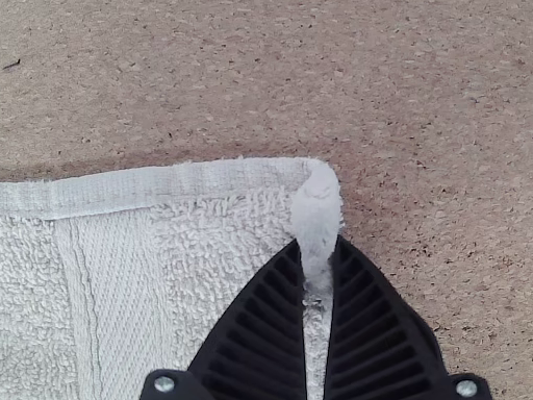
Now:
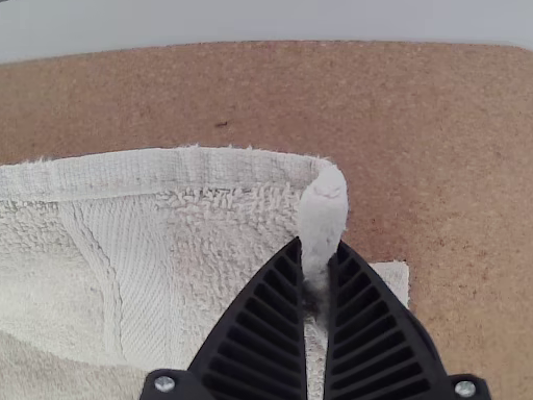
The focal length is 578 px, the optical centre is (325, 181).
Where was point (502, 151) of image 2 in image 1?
[526, 58]
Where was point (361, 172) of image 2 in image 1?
[256, 122]
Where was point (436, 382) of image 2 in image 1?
on the gripper
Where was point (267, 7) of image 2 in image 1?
out of view
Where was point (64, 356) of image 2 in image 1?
out of view
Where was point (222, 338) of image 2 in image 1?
on the gripper
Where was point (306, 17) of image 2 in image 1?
out of view
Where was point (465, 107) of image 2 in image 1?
out of view
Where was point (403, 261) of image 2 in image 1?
hidden
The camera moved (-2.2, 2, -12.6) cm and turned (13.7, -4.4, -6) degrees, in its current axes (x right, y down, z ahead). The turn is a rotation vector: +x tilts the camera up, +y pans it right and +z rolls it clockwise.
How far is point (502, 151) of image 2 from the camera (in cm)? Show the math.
Same point in image 1: (526, 58)
Lens distortion: too large to triangulate
Estimated depth ≈ 25.2 cm
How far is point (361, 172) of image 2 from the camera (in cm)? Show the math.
Same point in image 1: (256, 122)
Lens distortion: small
Without the rotation = (256, 122) rotated by (-13.7, 4.4, 6) degrees = (300, 256)
Shift in y = 256 − 172 = 84 px
Pixels from centre = 256 − 181 = 75 px
Depth = (focal length × move down − pixels from centre × move ahead) ÷ shift = (578 × 2 − 75 × (-12.6)) ÷ 84 = (1156 − (-945)) ÷ 84 = 2101 ÷ 84 = 25.0 cm
